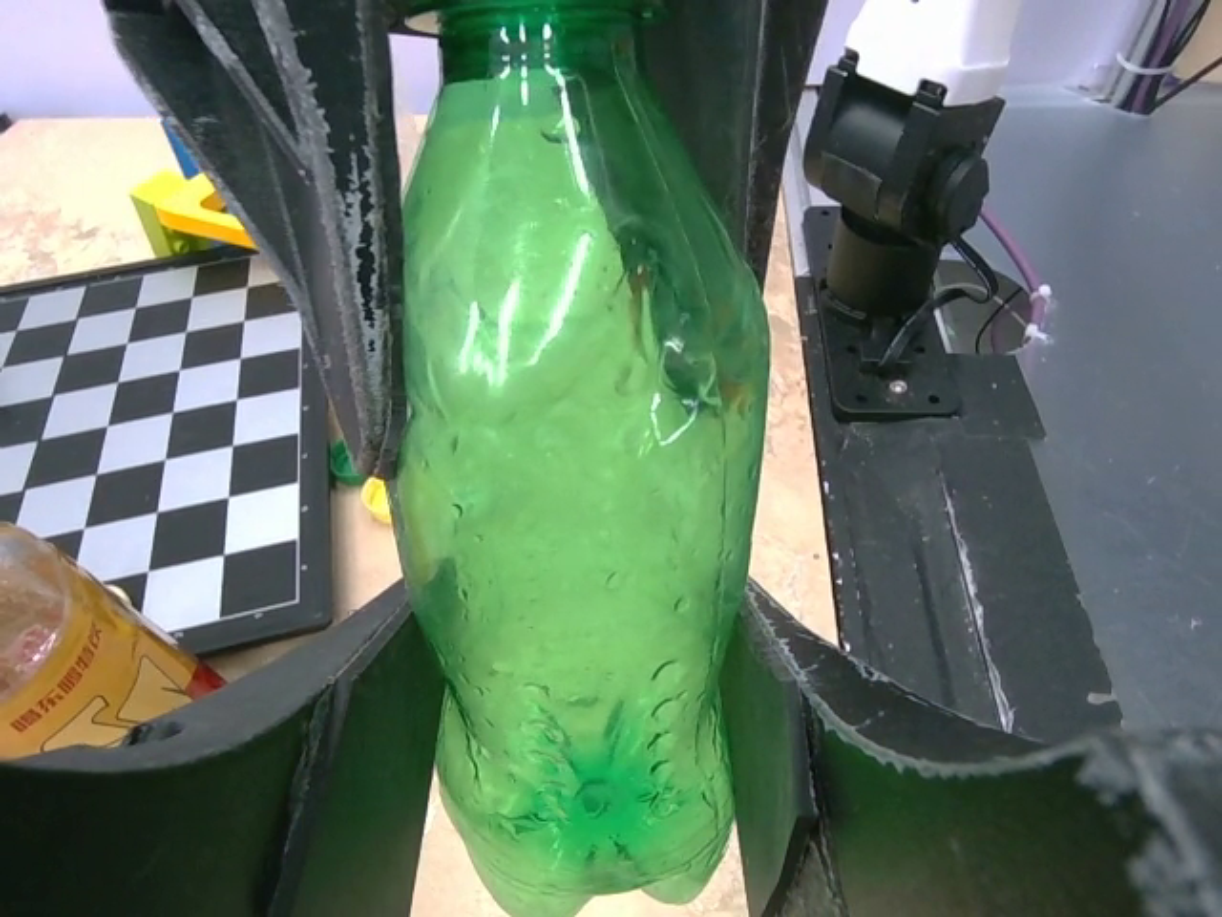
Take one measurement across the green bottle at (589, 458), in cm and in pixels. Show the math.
Physical span ≈ 4.8 cm
Endpoints: (401, 451), (758, 465)
Apparent span = √((758 − 401)² + (465 − 451)²) = 357 px
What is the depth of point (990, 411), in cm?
41.6
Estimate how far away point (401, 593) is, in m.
0.126
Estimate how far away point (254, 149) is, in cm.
8.8
